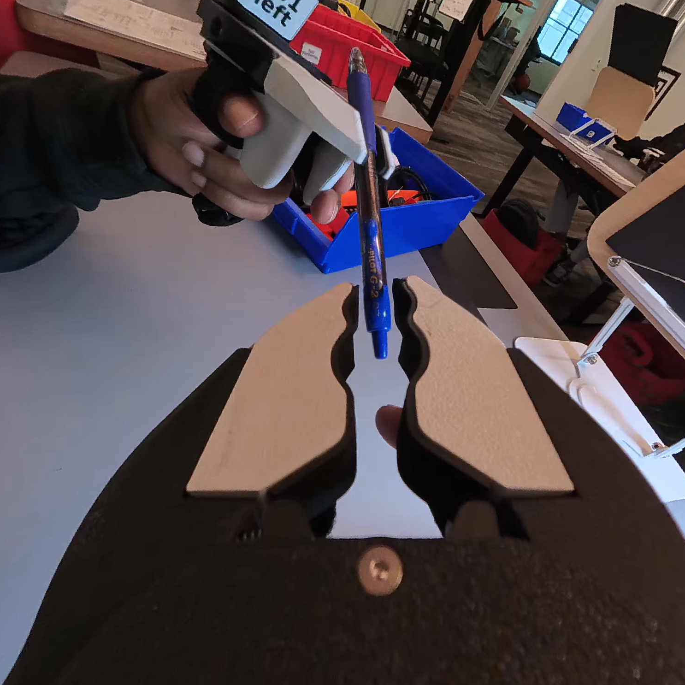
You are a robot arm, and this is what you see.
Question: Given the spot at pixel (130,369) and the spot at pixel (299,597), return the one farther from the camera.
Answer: the spot at pixel (130,369)

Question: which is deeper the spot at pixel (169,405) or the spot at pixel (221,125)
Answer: the spot at pixel (169,405)

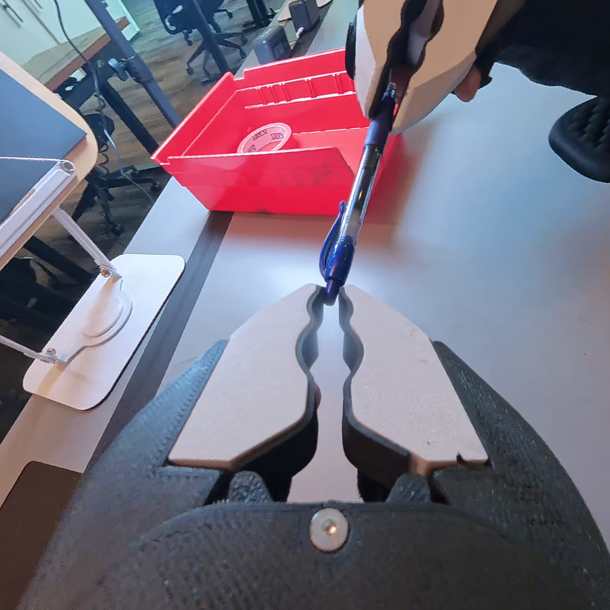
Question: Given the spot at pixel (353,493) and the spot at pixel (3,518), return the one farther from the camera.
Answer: the spot at pixel (3,518)

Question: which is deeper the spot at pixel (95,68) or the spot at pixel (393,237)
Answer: the spot at pixel (95,68)

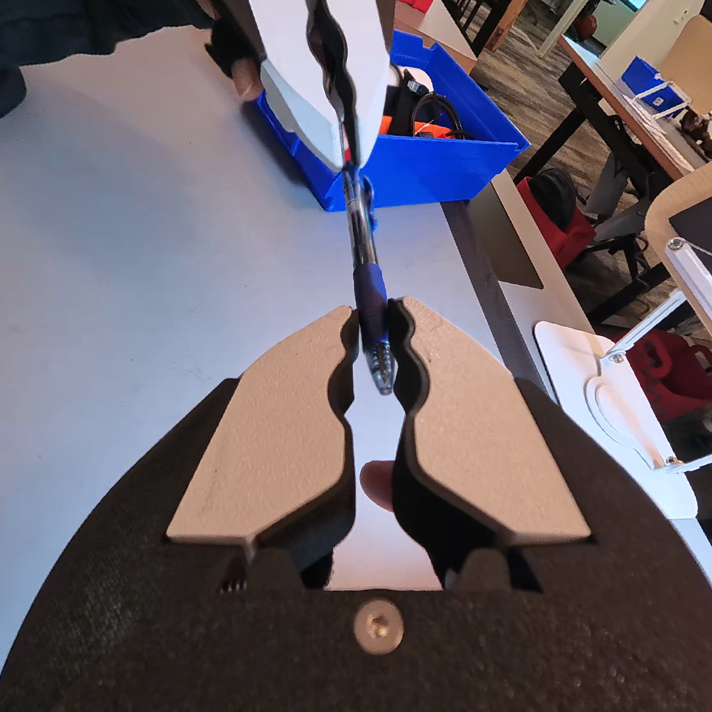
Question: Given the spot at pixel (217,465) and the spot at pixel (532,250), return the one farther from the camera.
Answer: the spot at pixel (532,250)

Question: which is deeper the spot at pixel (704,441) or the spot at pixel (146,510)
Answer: the spot at pixel (704,441)

